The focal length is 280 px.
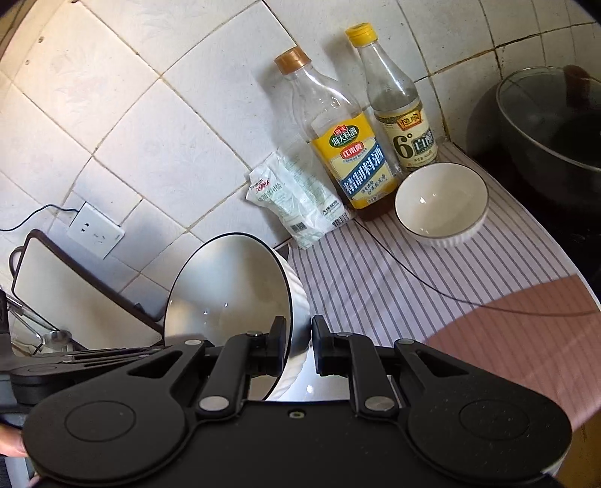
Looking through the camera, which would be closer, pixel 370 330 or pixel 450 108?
pixel 370 330

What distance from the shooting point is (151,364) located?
0.072m

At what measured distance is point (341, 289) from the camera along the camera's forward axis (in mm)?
368

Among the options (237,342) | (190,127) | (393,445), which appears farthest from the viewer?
(190,127)

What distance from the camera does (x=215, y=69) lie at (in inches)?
10.81

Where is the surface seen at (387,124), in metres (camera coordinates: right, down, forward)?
(0.115, -0.168, 0.309)

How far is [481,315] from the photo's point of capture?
0.241 meters

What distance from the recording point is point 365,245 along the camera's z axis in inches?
15.10

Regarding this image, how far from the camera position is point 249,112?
1.069ft

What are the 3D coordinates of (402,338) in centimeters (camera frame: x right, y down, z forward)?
(11.6, 8.9, 28.2)

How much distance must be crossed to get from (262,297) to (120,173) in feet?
1.087

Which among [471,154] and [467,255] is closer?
[467,255]

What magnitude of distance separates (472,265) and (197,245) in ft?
1.396

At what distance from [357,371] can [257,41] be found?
35.5 cm

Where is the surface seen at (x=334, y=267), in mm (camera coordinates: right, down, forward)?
(54, 14, 394)

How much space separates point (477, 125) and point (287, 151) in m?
0.334

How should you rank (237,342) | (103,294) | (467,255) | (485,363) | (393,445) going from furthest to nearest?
(103,294)
(467,255)
(485,363)
(237,342)
(393,445)

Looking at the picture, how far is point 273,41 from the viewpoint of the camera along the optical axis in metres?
0.262

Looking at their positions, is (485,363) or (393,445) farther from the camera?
(485,363)

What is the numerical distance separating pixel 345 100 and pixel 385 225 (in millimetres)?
182

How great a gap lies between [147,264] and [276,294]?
41.1 cm

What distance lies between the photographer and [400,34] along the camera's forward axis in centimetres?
26.4

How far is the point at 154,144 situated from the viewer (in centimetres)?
32.6
